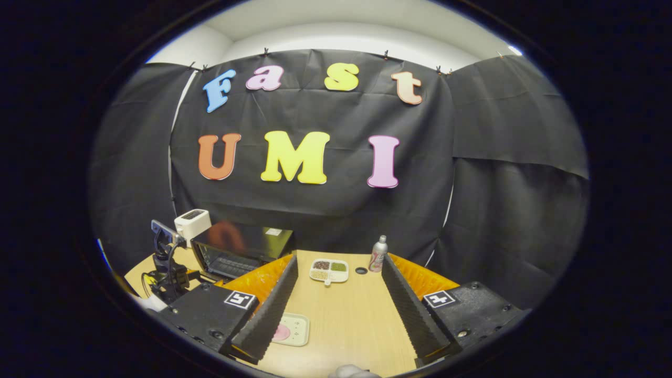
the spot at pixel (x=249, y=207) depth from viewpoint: 800 mm
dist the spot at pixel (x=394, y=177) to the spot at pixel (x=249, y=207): 780 mm
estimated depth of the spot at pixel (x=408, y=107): 799 mm
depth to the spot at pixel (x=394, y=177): 842 mm
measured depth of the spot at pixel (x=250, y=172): 790 mm
